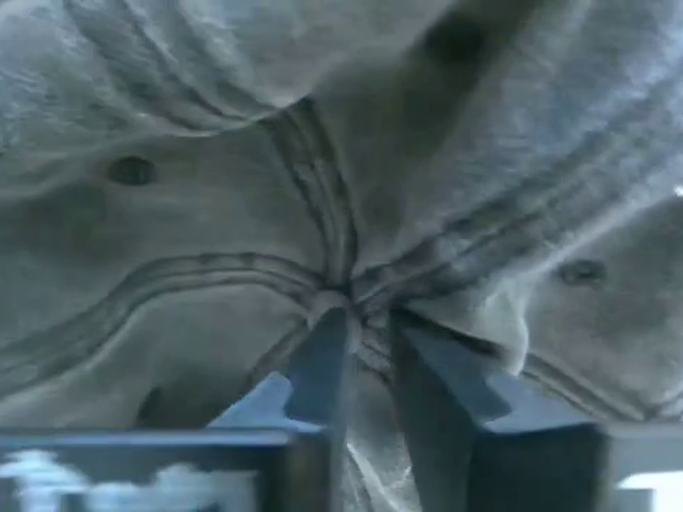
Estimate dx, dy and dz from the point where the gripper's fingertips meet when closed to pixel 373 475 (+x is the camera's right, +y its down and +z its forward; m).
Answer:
(-0.001, 0.034, 0.001)

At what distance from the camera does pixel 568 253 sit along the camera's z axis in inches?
3.35

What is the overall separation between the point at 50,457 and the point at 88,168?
7.1 centimetres

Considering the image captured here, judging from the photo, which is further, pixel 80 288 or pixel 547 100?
pixel 80 288

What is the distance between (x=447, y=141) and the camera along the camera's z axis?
0.273ft

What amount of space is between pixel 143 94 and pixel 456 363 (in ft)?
0.22

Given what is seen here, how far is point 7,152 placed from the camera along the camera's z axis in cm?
7.6

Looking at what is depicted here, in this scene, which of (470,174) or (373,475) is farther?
(373,475)

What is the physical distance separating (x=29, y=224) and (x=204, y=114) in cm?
4.5

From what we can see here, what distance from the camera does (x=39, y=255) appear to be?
0.09 meters

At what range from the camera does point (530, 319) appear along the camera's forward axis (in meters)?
0.10

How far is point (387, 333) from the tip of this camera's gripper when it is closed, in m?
0.009

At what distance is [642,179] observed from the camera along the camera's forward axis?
75 millimetres

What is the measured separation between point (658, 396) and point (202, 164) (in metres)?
0.11

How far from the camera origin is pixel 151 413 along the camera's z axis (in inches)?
4.48

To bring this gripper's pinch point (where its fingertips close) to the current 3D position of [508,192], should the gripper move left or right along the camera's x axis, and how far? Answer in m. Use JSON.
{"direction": "right", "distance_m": 0.019}

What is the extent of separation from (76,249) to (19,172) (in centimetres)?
2.2

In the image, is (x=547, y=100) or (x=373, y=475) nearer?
(x=547, y=100)

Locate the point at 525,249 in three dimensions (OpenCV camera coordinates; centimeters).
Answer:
(3.1, -0.1, 8.0)

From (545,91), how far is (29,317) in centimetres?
10.6

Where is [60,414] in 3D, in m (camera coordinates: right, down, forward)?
(-0.062, 0.035, 0.101)

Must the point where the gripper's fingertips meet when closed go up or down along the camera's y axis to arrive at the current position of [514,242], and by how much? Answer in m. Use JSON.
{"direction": "up", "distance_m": 0.021}

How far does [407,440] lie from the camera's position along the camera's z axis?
0.09 metres

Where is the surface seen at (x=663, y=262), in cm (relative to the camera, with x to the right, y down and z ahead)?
(6.0, 0.1, 8.7)

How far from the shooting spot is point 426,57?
0.08 m
